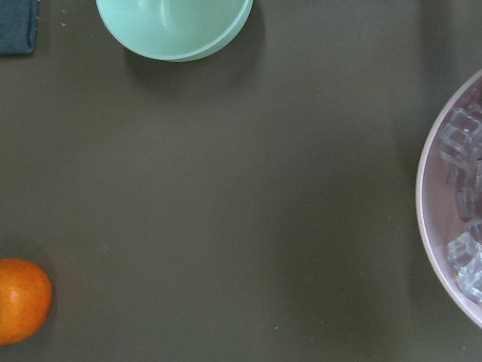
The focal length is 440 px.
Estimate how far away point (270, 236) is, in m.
0.385
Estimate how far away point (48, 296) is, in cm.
39.6
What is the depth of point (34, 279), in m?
0.385
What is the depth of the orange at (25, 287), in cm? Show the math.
Physical span ≈ 6.6 cm
Edge pixels: (25, 260), (25, 338)
Apparent span = 338 - 260 = 78 px
Distance from the camera = focal length * physical span / apparent span = 440 * 6.6 / 78 = 37.2 cm
